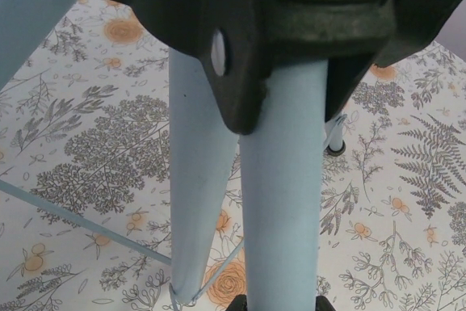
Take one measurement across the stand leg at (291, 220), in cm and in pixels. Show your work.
Actual size ≈ 1.3 cm
Endpoints: (244, 218), (317, 222)
Size in pixels = √((317 − 244)² + (222 − 218)²) = 73 px
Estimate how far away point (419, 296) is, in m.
0.316
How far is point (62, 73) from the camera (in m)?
0.340
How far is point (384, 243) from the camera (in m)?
0.335
